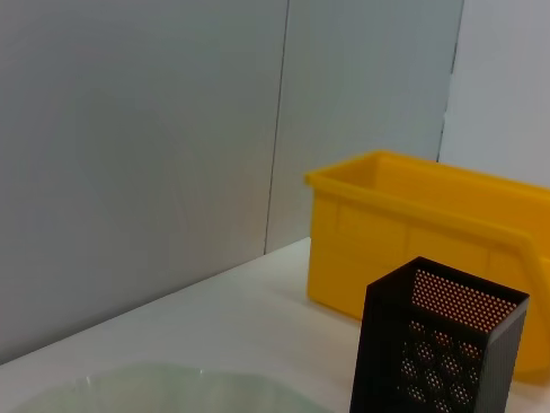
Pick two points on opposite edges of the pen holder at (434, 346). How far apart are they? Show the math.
True size ≈ 9.2 cm
Opposite edges: (361, 331), (516, 353)
Size in the image = sqrt((516 - 361)^2 + (353 - 331)^2) = 157 px
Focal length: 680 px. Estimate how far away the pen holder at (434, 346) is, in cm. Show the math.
Depth = focal length * true size / size in the image = 680 * 9.2 / 157 = 39.8 cm
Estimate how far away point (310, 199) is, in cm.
77.3
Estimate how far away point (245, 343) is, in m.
0.550
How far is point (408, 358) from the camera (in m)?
0.396
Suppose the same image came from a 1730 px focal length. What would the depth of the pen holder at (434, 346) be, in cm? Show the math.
Depth = focal length * true size / size in the image = 1730 * 9.2 / 157 = 101.4 cm
